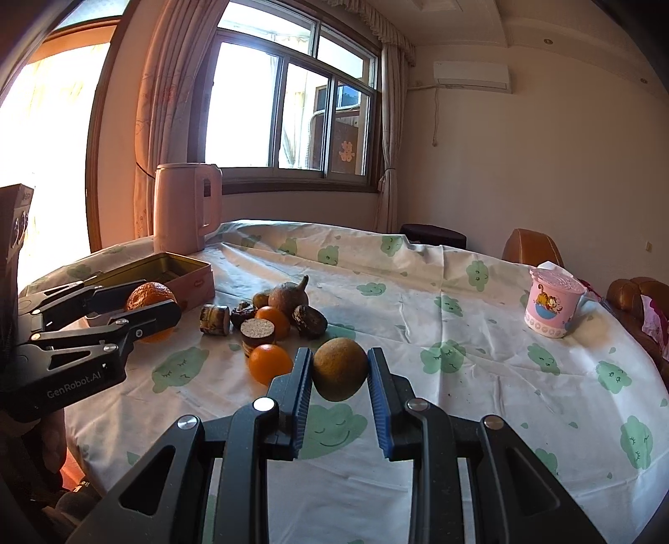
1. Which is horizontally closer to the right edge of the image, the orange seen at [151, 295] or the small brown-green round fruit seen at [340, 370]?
the small brown-green round fruit
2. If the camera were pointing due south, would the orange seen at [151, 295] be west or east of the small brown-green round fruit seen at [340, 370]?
east
